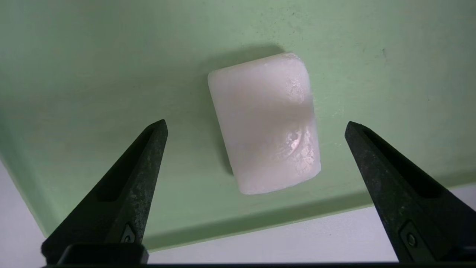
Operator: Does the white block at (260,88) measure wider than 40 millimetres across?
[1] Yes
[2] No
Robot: [1] Yes
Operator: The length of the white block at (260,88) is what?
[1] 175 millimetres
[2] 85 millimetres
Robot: [2] 85 millimetres
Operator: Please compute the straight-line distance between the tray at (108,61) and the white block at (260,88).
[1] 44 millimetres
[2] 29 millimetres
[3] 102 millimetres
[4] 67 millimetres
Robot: [3] 102 millimetres
